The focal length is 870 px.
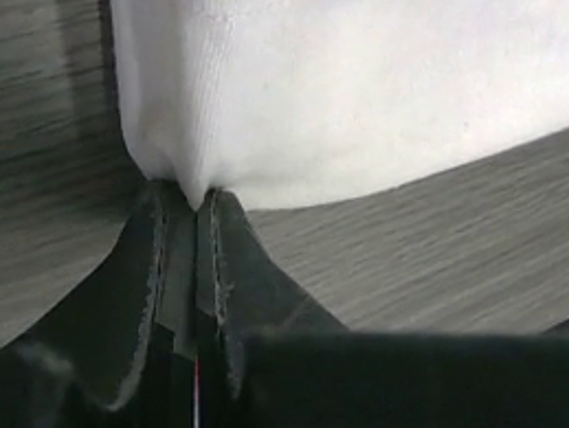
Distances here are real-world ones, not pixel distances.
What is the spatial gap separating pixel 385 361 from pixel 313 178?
0.401ft

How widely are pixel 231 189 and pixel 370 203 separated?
1.90 inches

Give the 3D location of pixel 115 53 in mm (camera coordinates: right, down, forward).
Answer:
(-26, -25, 131)

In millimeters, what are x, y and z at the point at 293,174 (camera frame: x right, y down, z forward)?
(1, -7, 154)

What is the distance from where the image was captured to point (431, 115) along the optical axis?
0.166 m

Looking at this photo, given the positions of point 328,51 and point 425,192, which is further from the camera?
point 425,192

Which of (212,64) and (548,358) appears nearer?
(548,358)

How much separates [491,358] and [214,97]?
10.4cm

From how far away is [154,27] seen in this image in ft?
0.424

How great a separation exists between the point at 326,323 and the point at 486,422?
0.056m

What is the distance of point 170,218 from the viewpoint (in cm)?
12.6

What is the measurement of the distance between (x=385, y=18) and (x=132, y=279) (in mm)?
73

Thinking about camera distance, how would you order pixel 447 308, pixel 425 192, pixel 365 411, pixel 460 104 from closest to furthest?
pixel 365 411 < pixel 460 104 < pixel 425 192 < pixel 447 308

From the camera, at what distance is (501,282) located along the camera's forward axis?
23.5 centimetres

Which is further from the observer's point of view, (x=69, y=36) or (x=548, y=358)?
(x=69, y=36)

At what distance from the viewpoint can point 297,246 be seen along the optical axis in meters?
0.179

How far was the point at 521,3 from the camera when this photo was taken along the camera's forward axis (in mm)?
164

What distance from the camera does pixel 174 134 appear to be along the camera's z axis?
5.42 inches

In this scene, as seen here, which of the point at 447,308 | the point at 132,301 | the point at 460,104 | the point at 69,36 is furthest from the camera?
the point at 447,308

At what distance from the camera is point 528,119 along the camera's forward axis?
0.593ft

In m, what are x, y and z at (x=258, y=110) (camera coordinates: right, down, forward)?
(-0.004, -0.017, 0.142)

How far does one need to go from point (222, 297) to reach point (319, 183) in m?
0.066

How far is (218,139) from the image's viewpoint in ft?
0.456
